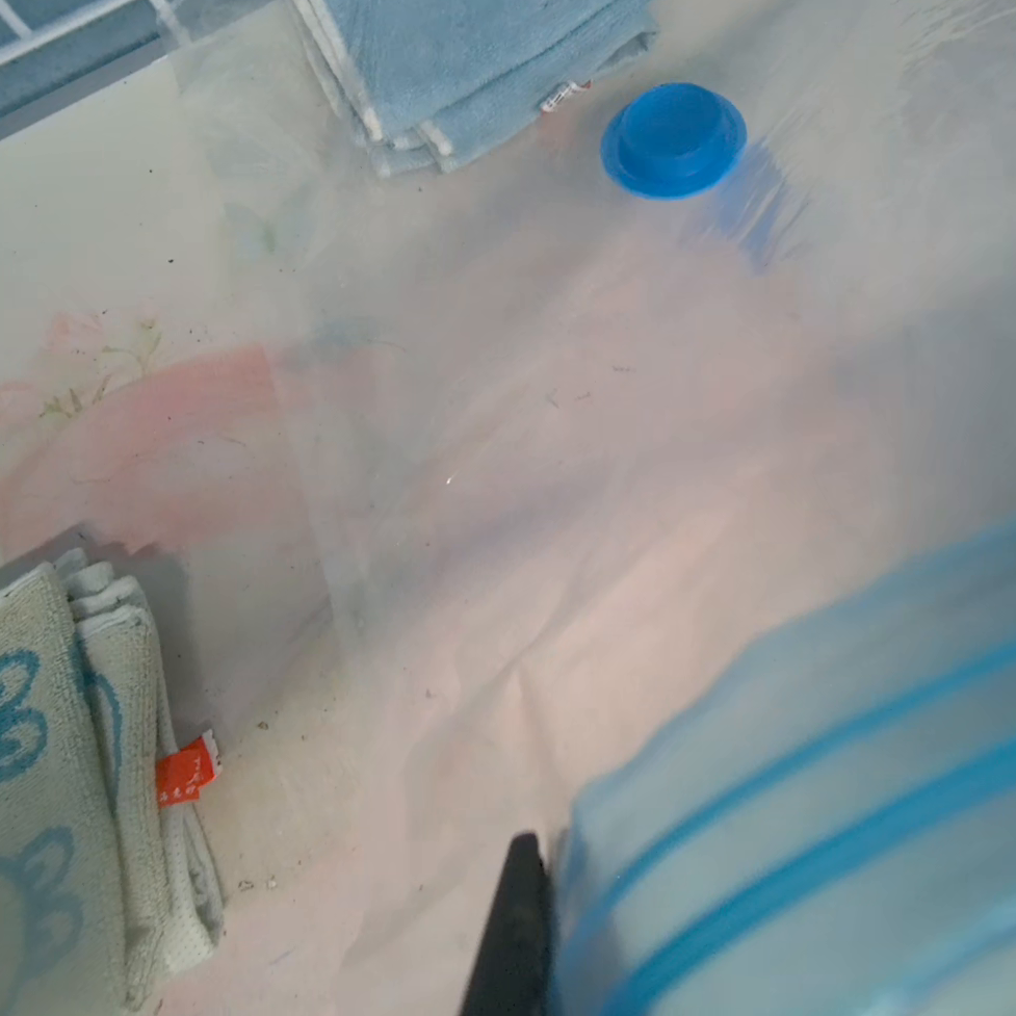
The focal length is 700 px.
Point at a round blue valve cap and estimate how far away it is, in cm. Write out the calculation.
Location: (677, 137)
Endpoints: (627, 189), (720, 96)
Size in pixels = sqrt((720 - 627)**2 + (189 - 96)**2) = 132 px
Actual size ~ 5.3 cm
Depth = focal length * actual size / size in pixels = 700 * 5.3 / 132 = 28.1 cm
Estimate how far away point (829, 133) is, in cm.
29.4
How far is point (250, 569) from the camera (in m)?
0.262
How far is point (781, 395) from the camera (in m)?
0.264
